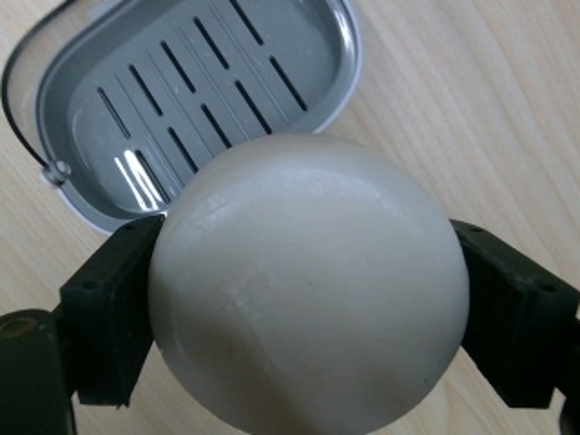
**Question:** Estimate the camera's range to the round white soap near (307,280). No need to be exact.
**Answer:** 7 cm.

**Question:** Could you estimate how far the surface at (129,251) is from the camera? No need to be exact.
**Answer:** 8 cm.

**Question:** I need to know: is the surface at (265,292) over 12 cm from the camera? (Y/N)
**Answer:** N.

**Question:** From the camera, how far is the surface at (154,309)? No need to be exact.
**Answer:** 8 cm.

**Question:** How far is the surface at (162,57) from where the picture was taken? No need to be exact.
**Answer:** 16 cm.

